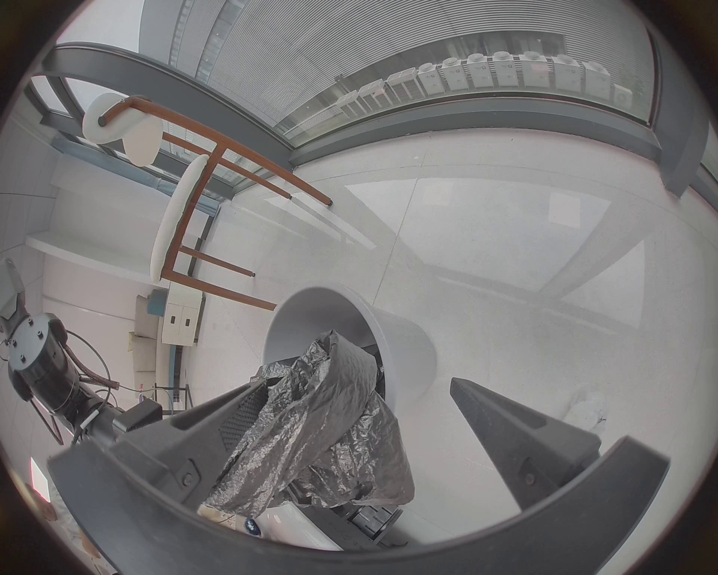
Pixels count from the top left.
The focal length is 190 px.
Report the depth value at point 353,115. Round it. 58 centimeters
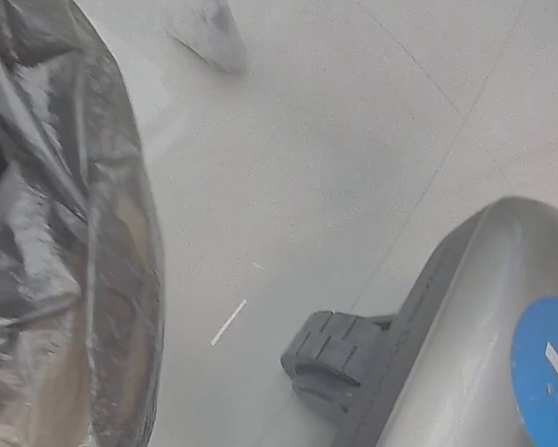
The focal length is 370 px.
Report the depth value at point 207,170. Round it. 41 centimeters
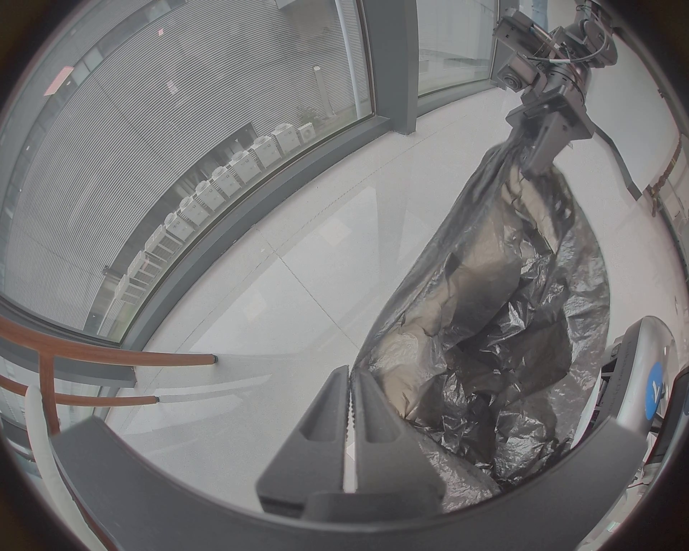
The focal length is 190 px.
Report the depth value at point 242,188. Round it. 53 centimeters
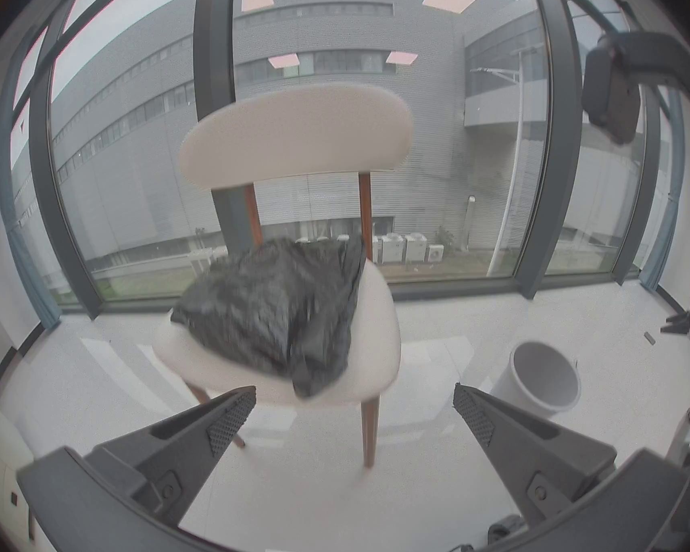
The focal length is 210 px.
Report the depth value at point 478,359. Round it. 67 centimeters
